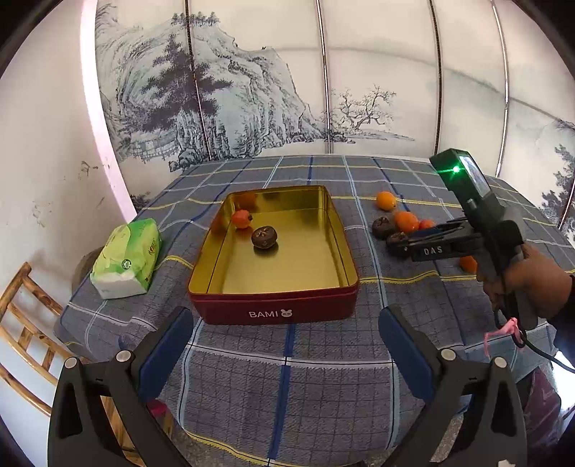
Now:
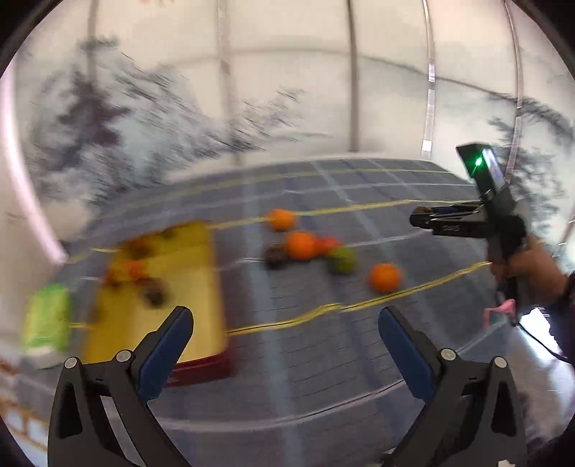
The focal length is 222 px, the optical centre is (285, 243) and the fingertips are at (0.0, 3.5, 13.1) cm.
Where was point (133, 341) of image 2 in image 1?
[240, 278]
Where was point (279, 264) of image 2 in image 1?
[386, 234]
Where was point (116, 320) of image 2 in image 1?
[219, 260]
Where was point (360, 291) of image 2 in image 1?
[453, 267]
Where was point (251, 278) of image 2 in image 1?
[361, 242]
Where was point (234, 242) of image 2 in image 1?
[342, 212]
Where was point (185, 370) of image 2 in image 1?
[316, 299]
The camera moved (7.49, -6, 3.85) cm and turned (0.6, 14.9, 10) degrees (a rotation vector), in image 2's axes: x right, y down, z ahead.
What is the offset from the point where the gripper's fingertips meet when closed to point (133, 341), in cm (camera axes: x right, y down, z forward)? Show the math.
Same point in image 1: (240, 278)
Lens distortion: too large to triangulate
Depth ≈ 21.5 cm
Right of the camera ≈ -19.7 cm
Down from the camera ≈ 12.5 cm
From the fingertips = (right, down, depth) - fingertips = (-19.7, 12.5, 21.5) - (0.0, 3.5, 13.1) = (-19.7, 9.0, 8.4) cm
Is that point where the fingertips would close? no
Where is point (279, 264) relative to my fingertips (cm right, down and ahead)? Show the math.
Same point in image 1: (386, 234)
Lens distortion: too large to triangulate
Depth ≈ 30.8 cm
Right of the camera = (x - centre x) * depth / focal length = (279 - 285) * 30.8 / 222 = -0.8 cm
Down from the camera = (y - centre y) * depth / focal length = (264 - 243) * 30.8 / 222 = 2.9 cm
From the fingertips = (right, down, depth) - fingertips = (-0.8, 2.9, 30.8) - (0.0, 3.5, 13.1) = (-0.8, -0.6, 17.7) cm
Is that point where the fingertips would close? no
